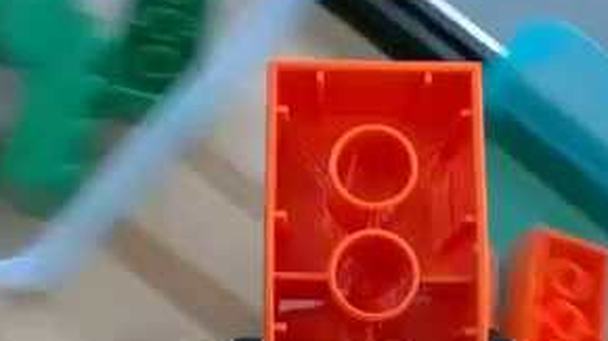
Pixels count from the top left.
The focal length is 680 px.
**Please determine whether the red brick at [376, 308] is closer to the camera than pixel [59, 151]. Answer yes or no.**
yes

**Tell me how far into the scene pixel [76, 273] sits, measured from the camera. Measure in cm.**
about 23 centimetres

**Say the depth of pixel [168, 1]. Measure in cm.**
about 25 centimetres

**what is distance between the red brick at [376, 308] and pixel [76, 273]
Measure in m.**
about 0.16 metres

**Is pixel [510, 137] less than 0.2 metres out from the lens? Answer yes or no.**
no

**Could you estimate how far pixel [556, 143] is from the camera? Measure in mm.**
about 276 millimetres

